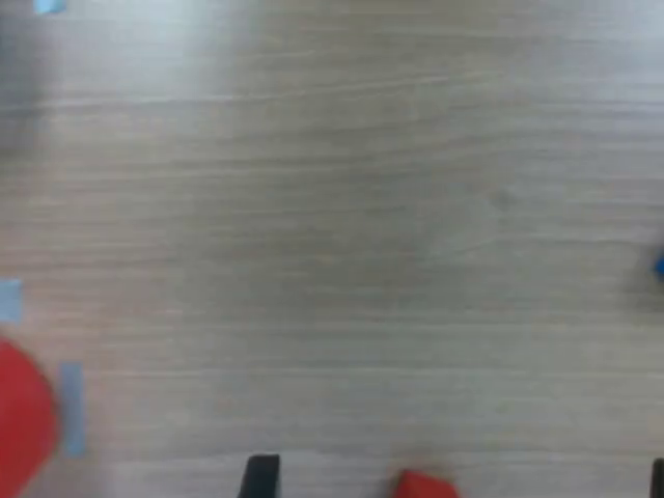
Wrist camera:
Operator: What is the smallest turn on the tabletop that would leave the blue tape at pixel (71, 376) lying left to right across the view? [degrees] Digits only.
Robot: 88
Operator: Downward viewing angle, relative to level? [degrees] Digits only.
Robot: 80
